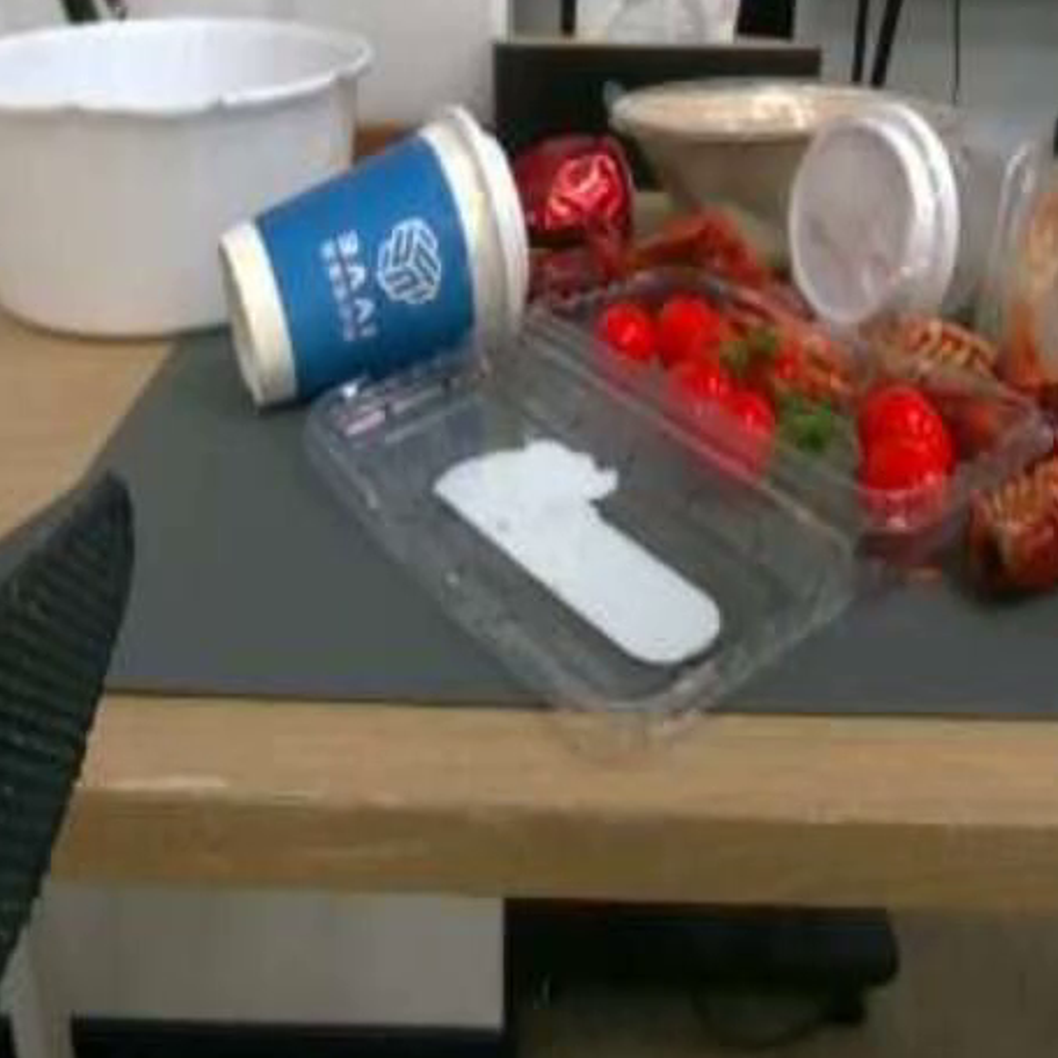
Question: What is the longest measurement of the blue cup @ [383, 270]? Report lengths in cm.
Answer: 12.1 centimeters

